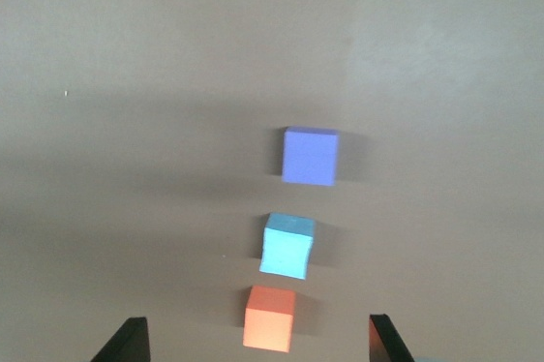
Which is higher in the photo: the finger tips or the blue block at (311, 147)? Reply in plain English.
In the photo, the blue block at (311, 147) appears higher than the finger tips.

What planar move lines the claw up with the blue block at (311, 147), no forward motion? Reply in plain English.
Needs 4.4 centimetres right and 7.2 centimetres up to point at the blue block at (311, 147).

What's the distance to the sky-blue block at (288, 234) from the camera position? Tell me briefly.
46.4 centimetres.

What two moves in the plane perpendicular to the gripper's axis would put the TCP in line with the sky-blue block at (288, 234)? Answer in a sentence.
It's 1.9 centimetres right and 3.6 centimetres down in the gripper's frame.

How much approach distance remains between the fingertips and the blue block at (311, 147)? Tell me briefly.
27.4 centimetres forward.

